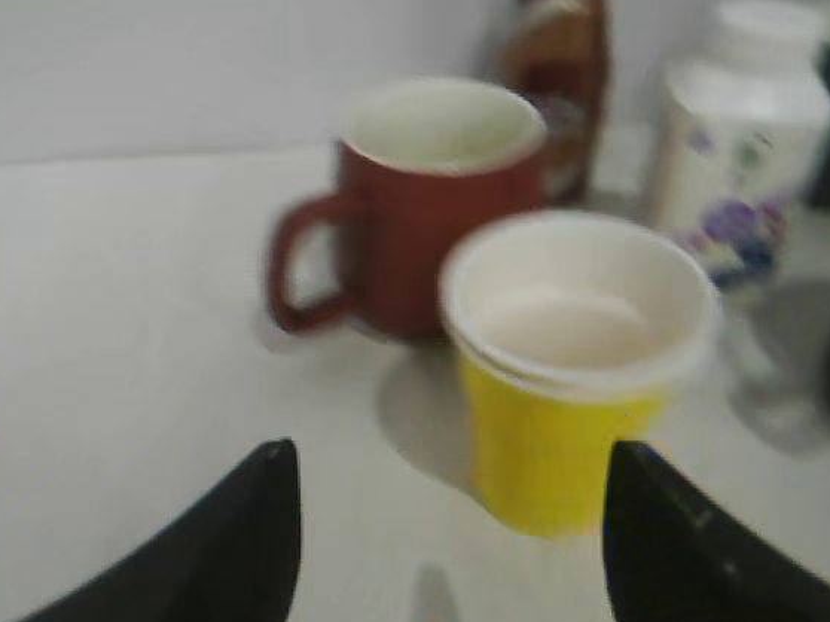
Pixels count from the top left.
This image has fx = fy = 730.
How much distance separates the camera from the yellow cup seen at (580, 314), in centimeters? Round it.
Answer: Somewhere near 22 cm.
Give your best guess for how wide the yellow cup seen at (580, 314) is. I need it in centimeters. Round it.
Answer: 6 cm or so.
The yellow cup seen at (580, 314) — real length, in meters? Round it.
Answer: I'd guess 0.09 m.
